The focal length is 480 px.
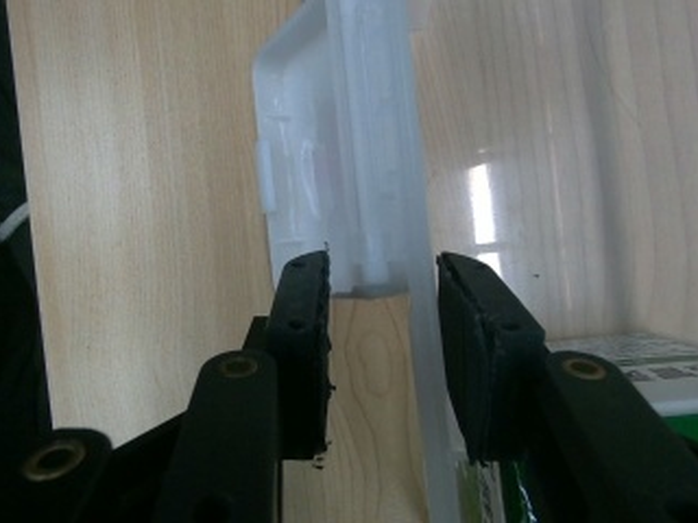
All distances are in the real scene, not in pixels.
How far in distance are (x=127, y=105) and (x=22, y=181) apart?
0.347 ft

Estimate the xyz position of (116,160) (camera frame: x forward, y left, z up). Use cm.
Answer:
(18.6, 9.2, 4.0)

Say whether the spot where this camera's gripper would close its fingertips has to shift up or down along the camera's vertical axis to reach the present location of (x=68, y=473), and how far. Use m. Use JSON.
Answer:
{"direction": "down", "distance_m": 0.018}

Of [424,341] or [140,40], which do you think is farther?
[140,40]

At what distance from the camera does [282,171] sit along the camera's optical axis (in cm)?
17.2

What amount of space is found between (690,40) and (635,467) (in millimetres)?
186

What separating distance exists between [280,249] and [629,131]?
136mm

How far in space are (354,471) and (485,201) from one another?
11.4cm

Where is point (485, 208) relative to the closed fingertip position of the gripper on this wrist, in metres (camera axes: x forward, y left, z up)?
(0.065, -0.043, 0.026)

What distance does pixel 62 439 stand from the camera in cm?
6.0

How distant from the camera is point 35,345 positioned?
25.4cm

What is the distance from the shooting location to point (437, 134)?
0.587 feet

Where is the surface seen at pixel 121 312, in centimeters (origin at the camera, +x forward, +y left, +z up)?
(18.5, 9.0, -2.0)

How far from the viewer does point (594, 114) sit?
176 mm

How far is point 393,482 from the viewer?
7.06 inches

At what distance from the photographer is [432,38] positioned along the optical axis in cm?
17.9

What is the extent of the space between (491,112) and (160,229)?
135 mm

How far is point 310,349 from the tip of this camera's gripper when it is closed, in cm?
3.9

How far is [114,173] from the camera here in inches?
7.33

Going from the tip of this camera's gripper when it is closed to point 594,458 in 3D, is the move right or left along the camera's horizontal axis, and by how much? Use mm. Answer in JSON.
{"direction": "right", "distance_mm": 21}

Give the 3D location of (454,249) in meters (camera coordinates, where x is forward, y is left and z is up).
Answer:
(0.178, -0.040, 0.005)

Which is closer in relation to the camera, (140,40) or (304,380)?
(304,380)

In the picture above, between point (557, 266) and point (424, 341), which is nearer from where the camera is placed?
point (424, 341)

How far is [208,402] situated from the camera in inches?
2.49

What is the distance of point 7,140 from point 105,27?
0.11m
